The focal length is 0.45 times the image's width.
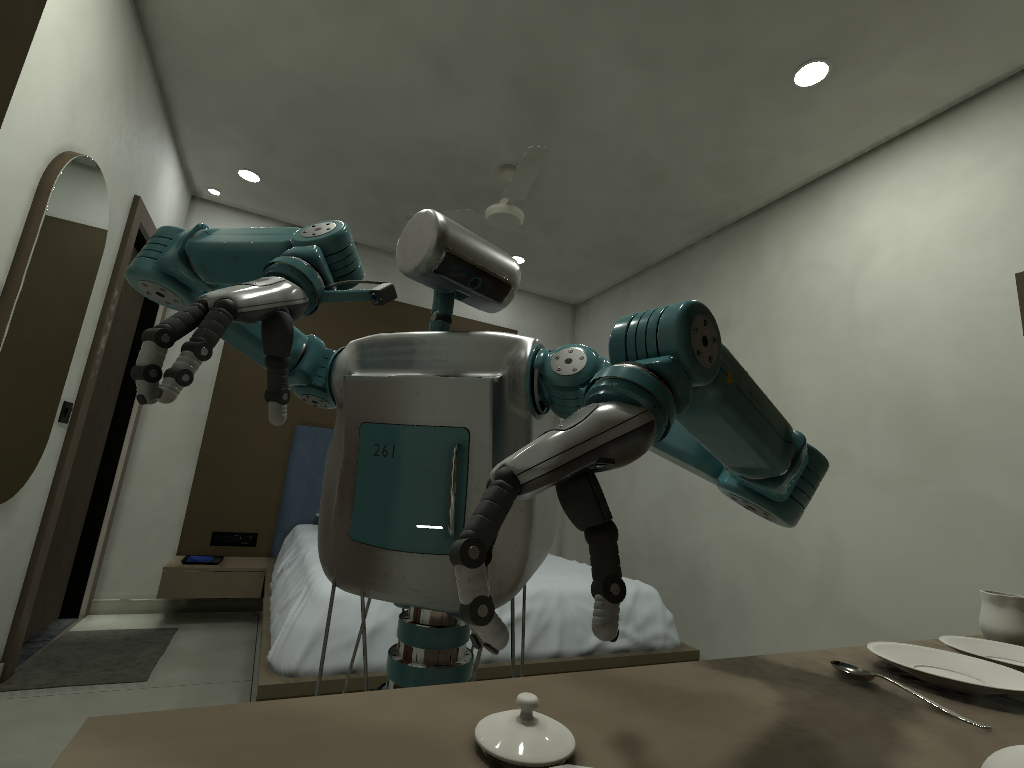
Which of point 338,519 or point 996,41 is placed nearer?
point 338,519

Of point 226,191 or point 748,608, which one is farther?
point 226,191

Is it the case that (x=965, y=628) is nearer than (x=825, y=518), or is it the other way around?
(x=965, y=628)

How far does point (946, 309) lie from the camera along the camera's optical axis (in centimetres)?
196.2

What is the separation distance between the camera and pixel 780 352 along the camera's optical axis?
8.530 ft

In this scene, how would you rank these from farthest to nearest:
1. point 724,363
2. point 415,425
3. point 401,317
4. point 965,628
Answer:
point 401,317 → point 965,628 → point 415,425 → point 724,363

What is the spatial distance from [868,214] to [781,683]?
2572 mm

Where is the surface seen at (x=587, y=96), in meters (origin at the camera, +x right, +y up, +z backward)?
(0.345, 1.313, -2.191)

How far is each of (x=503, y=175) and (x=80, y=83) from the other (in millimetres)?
1792

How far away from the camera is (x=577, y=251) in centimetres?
360.4

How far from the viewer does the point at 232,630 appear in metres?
2.716

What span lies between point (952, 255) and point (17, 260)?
11.085 feet

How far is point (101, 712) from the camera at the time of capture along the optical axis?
1.745 meters

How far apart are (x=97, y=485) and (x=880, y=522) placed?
404.9 centimetres

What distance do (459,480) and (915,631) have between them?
217.5cm

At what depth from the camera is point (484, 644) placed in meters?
0.251

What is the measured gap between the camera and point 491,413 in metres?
0.715

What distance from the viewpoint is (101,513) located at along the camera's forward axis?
9.122 ft

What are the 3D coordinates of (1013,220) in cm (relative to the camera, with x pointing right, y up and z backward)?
(190.3, 62.0, -182.1)

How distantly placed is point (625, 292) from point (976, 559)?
8.922 feet

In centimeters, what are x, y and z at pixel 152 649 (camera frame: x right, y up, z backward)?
(-175.0, -129.2, -233.5)

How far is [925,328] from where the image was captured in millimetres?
2016

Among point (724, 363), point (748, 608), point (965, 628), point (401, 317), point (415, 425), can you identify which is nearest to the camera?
point (724, 363)
